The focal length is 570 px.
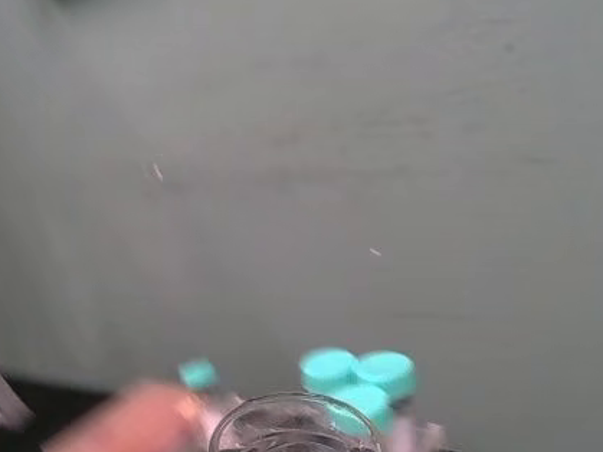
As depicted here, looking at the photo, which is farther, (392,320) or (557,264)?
(392,320)

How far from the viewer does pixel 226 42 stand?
28.25 inches

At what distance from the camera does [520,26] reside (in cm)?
57.3

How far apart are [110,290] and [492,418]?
25.91 inches

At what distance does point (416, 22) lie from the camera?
2.012 ft

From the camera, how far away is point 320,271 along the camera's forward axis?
77.0 centimetres

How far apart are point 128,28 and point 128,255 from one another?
1.184ft

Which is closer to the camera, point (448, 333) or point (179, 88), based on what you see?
point (448, 333)

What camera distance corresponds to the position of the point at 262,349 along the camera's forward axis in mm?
868

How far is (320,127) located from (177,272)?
35.2cm

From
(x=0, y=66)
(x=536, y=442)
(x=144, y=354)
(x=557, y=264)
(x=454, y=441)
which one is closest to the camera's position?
(x=557, y=264)

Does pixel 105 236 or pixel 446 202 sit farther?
pixel 105 236

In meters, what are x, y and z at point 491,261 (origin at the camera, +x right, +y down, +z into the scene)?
(0.214, 0.041, 0.661)

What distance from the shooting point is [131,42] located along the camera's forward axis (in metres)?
0.782

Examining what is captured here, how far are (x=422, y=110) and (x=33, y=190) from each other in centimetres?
71.0

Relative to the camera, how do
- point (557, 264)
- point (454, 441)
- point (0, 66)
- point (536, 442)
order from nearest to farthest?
point (557, 264) → point (536, 442) → point (454, 441) → point (0, 66)

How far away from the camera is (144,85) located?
797 millimetres

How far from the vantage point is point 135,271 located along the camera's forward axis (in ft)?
3.085

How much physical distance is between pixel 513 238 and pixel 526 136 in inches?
4.40

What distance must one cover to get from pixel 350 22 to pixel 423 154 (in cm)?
16.6

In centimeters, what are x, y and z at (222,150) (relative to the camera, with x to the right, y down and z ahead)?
(-10.9, -10.2, 77.6)

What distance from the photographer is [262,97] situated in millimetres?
722

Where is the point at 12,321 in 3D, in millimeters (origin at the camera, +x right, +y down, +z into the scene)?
(-638, 210, 1186)
